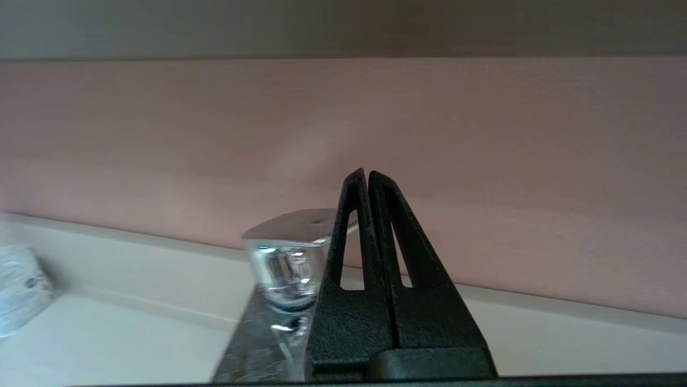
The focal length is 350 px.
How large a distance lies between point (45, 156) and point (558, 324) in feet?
1.49

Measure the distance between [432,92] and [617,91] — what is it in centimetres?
8.7

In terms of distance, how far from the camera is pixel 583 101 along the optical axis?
0.17 m

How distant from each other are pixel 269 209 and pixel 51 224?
0.825 feet

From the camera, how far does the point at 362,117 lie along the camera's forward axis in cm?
20.9

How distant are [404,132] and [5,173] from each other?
0.41 m

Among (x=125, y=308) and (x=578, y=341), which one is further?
(x=125, y=308)

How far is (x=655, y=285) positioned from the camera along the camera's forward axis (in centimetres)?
20.4

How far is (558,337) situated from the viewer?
227 mm

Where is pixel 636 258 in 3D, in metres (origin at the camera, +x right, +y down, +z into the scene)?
(0.171, 0.037, 0.200)

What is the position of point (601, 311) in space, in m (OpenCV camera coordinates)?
(0.164, 0.074, 0.217)

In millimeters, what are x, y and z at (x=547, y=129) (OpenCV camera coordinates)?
(107, -34, 181)

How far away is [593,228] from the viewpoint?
0.652 ft

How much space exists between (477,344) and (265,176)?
0.691 ft

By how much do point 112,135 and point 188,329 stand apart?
179 millimetres

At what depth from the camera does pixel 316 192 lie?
0.816 feet

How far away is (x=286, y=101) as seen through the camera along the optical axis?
0.22 metres

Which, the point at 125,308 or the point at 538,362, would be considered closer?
the point at 538,362

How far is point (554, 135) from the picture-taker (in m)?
0.18

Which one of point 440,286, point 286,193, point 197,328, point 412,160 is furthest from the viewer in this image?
point 197,328

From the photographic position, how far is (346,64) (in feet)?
0.64

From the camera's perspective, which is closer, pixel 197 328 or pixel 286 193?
pixel 286 193

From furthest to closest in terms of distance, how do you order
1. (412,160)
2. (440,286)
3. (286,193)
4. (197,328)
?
(197,328)
(286,193)
(412,160)
(440,286)
